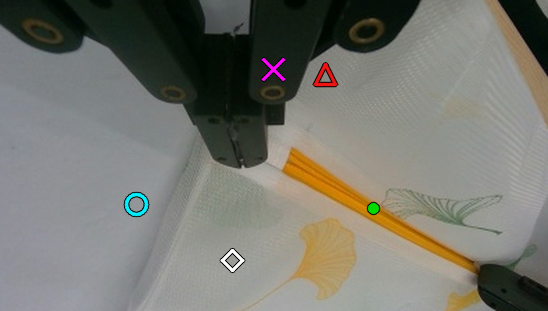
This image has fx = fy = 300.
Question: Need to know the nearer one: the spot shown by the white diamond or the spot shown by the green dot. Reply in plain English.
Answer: The spot shown by the white diamond sits closer.

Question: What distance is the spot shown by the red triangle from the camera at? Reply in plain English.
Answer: Maybe 0.099 m.

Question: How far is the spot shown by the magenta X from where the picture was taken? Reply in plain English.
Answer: Somewhere near 0.060 m.

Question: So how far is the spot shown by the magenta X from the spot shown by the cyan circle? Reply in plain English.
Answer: My estimate is 0.078 m.

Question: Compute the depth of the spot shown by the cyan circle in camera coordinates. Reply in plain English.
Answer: About 0.108 m from the camera.

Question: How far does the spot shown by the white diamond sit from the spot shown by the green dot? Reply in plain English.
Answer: About 0.069 m apart.

